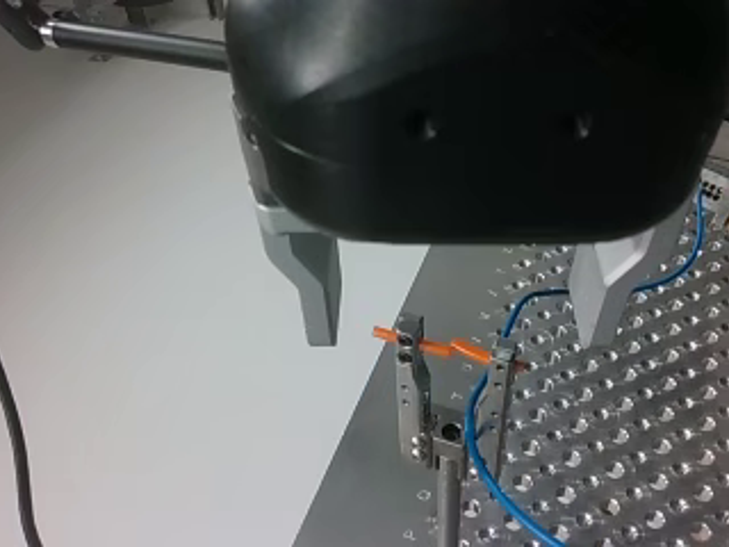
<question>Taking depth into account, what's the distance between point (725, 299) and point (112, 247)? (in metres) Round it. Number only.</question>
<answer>1.28</answer>
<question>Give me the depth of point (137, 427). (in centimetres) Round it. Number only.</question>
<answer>109</answer>
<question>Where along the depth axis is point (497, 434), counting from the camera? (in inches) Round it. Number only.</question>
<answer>8</answer>
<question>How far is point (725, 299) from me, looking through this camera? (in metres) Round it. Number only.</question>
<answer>0.40</answer>
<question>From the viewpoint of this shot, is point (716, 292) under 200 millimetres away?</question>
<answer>nope</answer>
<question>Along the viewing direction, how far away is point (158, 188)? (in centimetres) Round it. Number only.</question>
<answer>159</answer>
